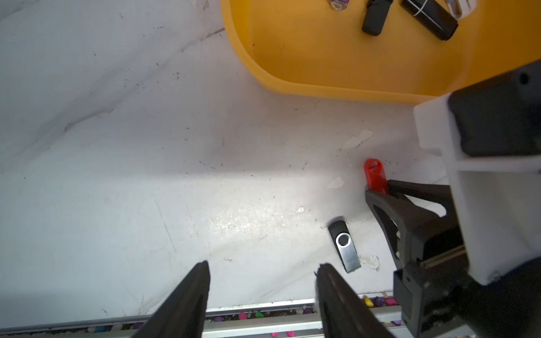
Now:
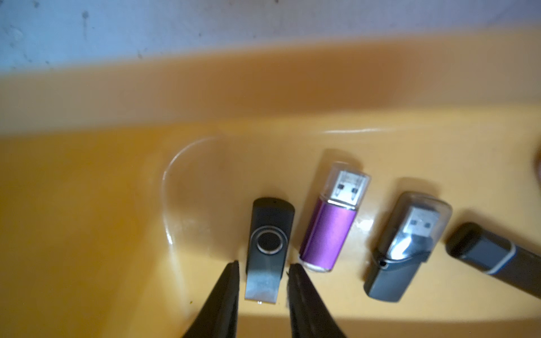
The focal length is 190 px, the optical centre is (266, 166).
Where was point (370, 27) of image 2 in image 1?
out of view
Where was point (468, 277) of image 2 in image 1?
[413, 32]
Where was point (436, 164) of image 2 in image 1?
out of view
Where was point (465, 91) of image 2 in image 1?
out of view
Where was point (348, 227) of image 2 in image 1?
out of view
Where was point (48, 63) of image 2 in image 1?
out of view
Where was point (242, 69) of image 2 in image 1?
out of view
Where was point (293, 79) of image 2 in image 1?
out of view
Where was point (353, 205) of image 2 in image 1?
out of view
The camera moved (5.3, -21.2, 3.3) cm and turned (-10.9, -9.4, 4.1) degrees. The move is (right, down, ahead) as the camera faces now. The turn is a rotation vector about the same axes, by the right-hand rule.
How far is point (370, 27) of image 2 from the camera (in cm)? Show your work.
Match in image 1: out of view, so can't triangulate
Depth by eye ~ 6.9 cm
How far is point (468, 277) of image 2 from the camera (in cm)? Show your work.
Match in image 1: (413, 32)
Lens distortion: small, but non-square pixels can throw off triangulation
Depth by eye ~ 9.6 cm
